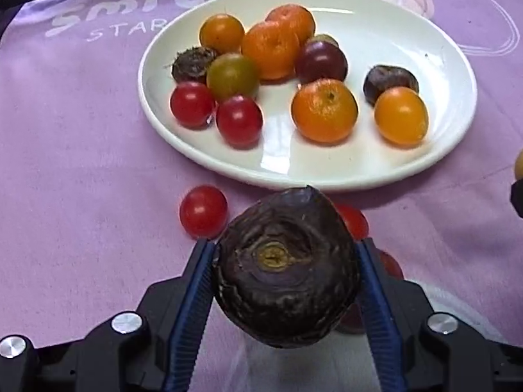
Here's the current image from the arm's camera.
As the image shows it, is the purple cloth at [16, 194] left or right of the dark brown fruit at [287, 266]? Left.
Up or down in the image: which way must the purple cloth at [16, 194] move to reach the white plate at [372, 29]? Up.
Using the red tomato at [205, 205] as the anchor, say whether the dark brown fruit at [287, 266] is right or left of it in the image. Right.
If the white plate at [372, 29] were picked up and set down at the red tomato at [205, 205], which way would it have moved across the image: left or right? Left.
